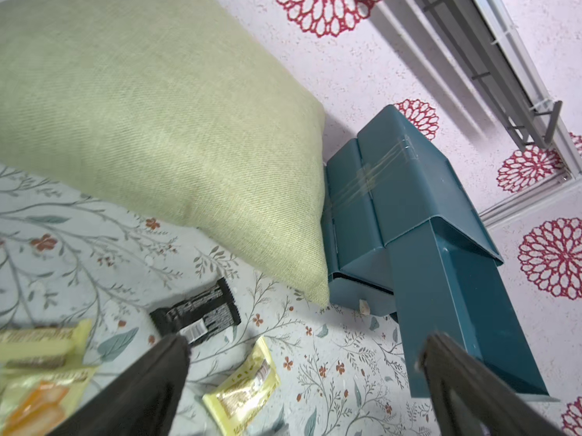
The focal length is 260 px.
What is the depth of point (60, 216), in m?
0.244
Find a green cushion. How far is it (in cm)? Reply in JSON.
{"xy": [121, 92], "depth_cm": 20.3}
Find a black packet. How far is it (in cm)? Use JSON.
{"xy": [196, 318], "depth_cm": 26.3}
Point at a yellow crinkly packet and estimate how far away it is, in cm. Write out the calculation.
Pixel: (238, 399)
Endpoints: (231, 375), (263, 405)
Span in the image = sqrt((263 - 231)**2 + (405 - 375)**2) = 44 px
True span ~ 4.1 cm
Distance from the camera = focal length * true span / span in the image = 260 * 4.1 / 44 = 24.2 cm
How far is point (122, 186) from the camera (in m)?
0.221
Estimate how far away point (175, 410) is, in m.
0.090
